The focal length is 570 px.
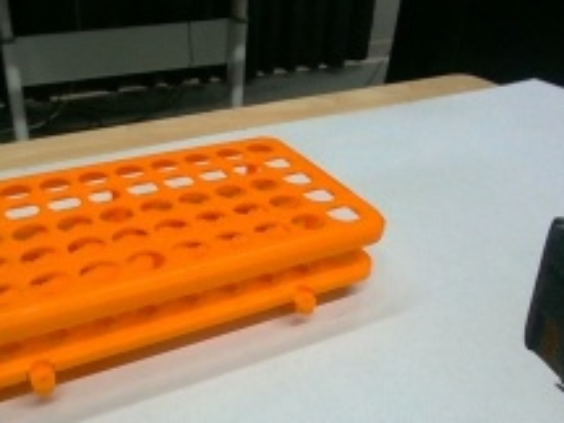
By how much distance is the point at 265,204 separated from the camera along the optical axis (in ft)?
1.037

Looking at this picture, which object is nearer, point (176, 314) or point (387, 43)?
point (176, 314)

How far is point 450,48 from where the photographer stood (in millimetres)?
1537

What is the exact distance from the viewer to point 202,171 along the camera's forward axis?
0.344 m

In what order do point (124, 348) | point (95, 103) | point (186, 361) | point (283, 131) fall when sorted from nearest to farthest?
point (124, 348), point (186, 361), point (283, 131), point (95, 103)

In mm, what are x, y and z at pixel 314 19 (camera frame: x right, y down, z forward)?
(135, -848, 2558)

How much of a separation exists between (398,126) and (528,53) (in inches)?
35.91

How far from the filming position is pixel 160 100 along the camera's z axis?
2.245 metres

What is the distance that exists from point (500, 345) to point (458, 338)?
0.020 meters

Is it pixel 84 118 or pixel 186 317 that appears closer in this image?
pixel 186 317

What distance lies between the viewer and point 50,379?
0.757 feet

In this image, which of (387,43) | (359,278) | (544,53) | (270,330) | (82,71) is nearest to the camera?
(270,330)

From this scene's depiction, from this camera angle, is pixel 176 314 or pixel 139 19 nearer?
pixel 176 314

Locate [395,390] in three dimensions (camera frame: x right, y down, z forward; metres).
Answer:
(0.052, 0.083, 0.274)

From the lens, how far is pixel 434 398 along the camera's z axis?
0.273 meters

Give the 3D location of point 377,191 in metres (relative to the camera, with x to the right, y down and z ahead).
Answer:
(0.070, -0.015, 0.443)

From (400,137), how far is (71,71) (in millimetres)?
1451

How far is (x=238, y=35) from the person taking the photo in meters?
1.870

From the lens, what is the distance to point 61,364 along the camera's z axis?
237mm

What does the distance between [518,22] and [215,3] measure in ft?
3.918

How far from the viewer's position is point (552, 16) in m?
1.257

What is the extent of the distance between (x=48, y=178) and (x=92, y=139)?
21.3cm

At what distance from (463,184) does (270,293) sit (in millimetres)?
238
